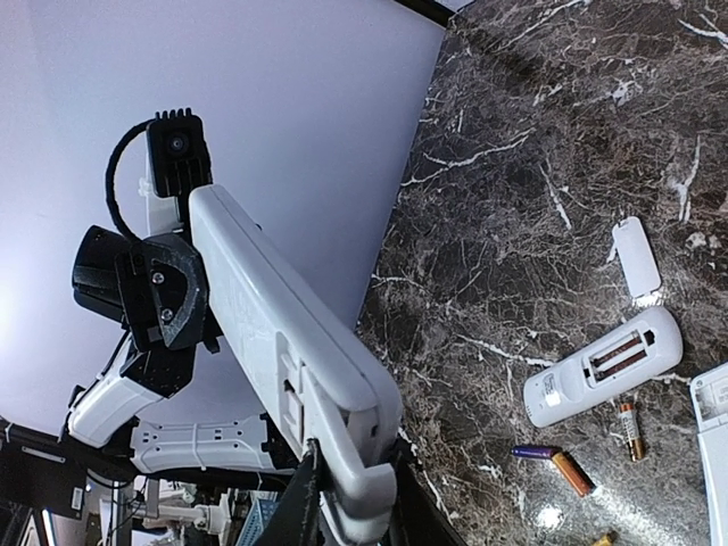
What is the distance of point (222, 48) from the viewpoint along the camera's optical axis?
1.787 ft

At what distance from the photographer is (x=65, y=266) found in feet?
1.720

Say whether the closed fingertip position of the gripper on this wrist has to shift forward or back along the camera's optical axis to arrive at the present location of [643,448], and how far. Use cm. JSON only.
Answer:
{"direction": "forward", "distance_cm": 10.6}

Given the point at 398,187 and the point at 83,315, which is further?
the point at 398,187

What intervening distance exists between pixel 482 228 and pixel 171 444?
477 mm

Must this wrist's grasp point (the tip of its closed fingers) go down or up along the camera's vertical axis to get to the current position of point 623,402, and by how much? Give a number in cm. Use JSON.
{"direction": "down", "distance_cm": 4.2}

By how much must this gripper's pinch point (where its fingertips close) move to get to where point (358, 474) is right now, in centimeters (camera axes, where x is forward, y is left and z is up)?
(-2.1, -0.1, 1.1)

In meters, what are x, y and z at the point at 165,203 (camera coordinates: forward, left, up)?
(0.232, 0.122, 0.046)

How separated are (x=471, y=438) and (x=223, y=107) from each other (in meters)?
0.586

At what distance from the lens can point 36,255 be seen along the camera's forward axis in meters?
0.502

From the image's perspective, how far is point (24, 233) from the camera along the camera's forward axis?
487mm

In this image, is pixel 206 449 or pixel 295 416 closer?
pixel 295 416

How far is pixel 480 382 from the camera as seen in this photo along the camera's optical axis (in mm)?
373

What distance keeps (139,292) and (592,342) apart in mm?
319

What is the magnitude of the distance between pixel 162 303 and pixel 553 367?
0.285m

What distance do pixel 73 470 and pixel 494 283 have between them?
0.918 m

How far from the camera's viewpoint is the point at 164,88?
0.528m

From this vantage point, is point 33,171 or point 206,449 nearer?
point 206,449

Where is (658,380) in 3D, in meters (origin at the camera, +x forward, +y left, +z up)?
(0.206, -0.212, -0.074)

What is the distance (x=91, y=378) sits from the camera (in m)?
0.564

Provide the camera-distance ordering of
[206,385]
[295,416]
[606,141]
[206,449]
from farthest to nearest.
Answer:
[206,385] → [206,449] → [606,141] → [295,416]

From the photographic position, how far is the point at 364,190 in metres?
0.676

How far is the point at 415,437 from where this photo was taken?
1.451ft

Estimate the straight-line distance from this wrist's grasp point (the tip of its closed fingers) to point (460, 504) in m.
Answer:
0.029

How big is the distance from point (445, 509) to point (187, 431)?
0.338 m

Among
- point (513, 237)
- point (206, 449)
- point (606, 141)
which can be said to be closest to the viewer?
point (606, 141)

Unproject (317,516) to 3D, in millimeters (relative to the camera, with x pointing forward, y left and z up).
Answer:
(65, 7, -47)
